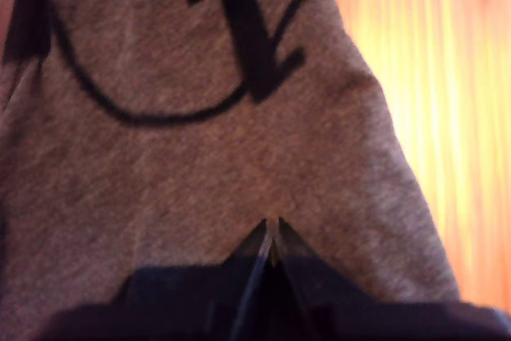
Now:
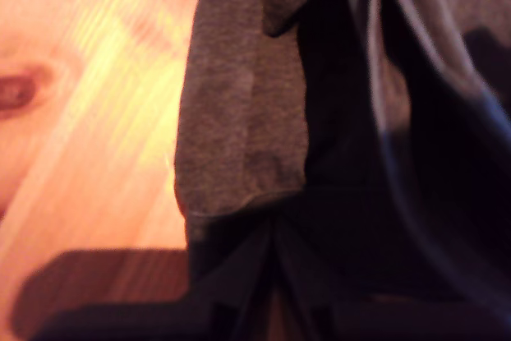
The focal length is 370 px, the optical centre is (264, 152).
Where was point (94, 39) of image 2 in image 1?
out of view
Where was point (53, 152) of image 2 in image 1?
out of view
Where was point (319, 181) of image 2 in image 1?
out of view
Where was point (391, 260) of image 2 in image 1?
out of view
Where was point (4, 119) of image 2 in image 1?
out of view
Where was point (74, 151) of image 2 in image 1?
out of view
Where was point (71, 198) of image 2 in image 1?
out of view
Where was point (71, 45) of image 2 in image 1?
out of view
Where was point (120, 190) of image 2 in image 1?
out of view
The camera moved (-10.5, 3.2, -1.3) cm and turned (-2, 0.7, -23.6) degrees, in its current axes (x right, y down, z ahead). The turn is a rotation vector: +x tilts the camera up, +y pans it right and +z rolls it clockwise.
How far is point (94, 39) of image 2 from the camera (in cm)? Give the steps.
Same point in image 1: out of view, so can't triangulate
Depth ≈ 14.9 cm
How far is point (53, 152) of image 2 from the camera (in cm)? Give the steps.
Same point in image 1: out of view, so can't triangulate
Depth ≈ 14.3 cm
